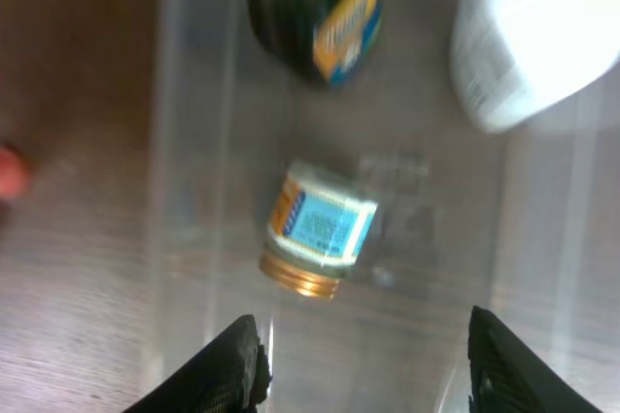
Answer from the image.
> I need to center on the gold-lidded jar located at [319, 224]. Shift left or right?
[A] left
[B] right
[A]
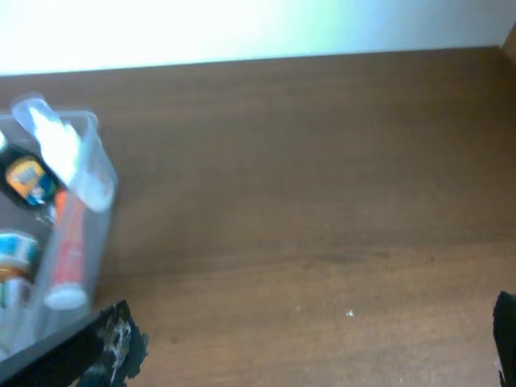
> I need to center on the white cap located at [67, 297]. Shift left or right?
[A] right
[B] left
[B]
